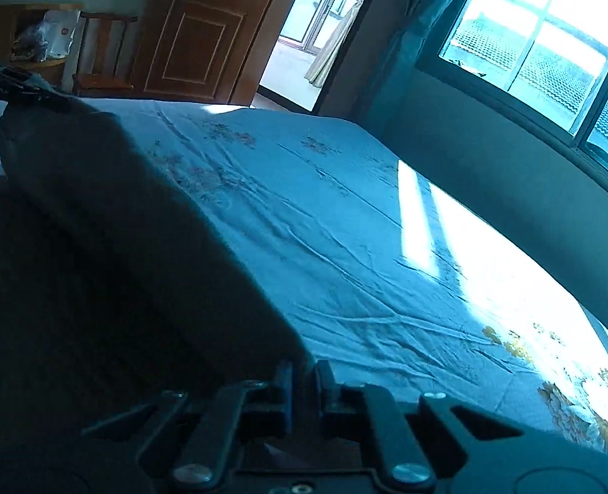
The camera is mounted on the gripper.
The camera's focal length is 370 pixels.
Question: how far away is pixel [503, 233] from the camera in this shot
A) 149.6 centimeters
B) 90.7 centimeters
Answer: A) 149.6 centimeters

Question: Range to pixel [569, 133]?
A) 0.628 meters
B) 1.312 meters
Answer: B) 1.312 meters

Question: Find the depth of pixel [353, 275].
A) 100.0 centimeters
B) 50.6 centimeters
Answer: B) 50.6 centimeters

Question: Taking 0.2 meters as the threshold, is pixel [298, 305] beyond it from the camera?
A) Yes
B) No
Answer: A) Yes

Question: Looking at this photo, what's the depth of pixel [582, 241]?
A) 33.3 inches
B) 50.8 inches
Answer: B) 50.8 inches

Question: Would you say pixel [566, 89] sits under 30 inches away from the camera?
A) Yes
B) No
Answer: B) No

